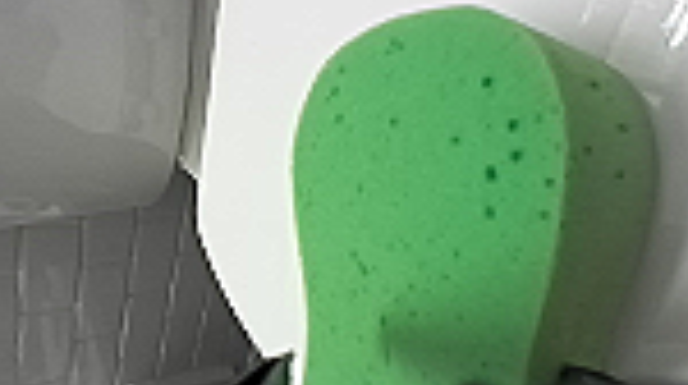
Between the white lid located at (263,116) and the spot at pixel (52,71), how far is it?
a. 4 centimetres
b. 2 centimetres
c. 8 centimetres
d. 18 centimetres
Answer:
d
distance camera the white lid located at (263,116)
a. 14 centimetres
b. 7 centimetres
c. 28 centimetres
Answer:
c
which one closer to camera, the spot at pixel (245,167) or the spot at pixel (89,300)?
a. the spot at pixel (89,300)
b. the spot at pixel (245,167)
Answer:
b
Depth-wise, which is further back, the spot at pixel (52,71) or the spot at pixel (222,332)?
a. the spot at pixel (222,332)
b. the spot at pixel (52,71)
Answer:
a
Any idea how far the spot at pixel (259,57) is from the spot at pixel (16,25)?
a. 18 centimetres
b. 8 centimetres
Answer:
a
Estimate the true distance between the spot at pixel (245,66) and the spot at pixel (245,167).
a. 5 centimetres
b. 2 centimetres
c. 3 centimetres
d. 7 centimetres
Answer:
d
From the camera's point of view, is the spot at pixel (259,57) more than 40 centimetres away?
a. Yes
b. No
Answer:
b
